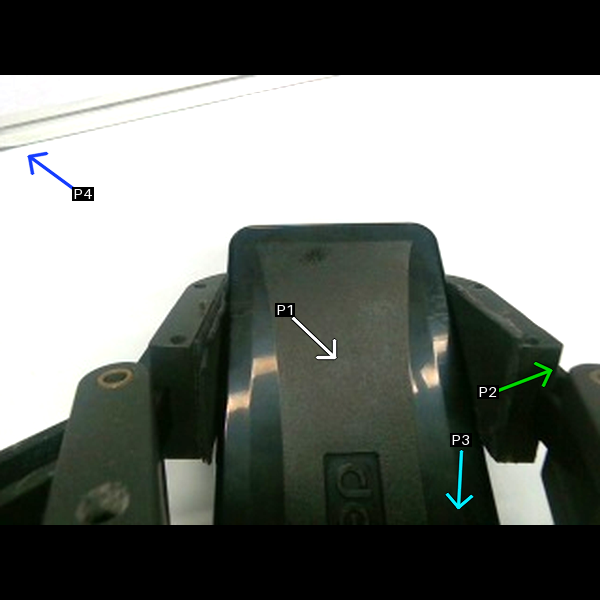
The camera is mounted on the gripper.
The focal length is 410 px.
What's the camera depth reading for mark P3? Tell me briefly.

Along the camera's viewing axis, mark P3 is 0.069 m out.

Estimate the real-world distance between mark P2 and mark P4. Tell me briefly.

Mark P2 and mark P4 are 0.172 m apart.

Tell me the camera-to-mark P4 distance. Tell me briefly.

From where the picture was taken, mark P4 is about 0.145 m away.

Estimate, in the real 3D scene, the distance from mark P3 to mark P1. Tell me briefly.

Taking depth into account, mark P3 and mark P1 are 0.034 m apart.

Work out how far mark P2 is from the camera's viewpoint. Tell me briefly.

The depth of mark P2 is 0.069 m.

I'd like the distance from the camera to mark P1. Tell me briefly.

The range from the camera to mark P1 is 0.083 m.

